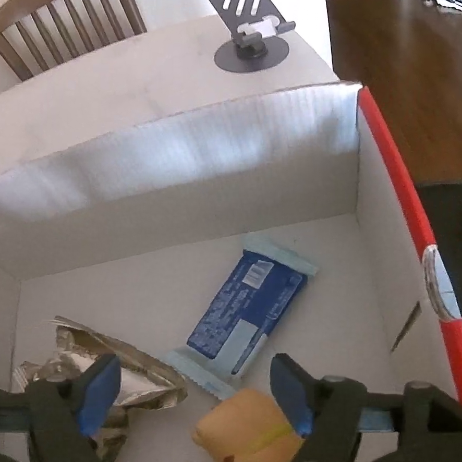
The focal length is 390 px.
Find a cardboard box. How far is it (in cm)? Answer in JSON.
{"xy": [120, 231], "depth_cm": 26.2}
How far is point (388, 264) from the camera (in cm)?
18.2
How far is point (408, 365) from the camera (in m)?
0.165
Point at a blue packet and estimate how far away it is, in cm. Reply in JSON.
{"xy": [270, 274], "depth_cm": 23.4}
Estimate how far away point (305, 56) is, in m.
0.352
